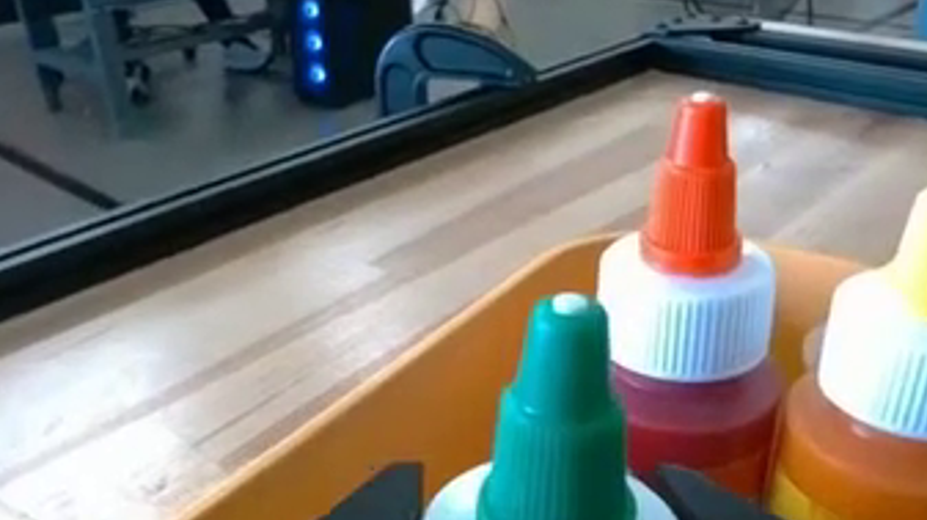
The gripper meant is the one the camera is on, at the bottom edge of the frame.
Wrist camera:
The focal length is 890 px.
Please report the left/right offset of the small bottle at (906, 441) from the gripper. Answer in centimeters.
right: 5.2 centimeters
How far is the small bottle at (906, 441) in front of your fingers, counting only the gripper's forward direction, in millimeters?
roughly 17 millimeters
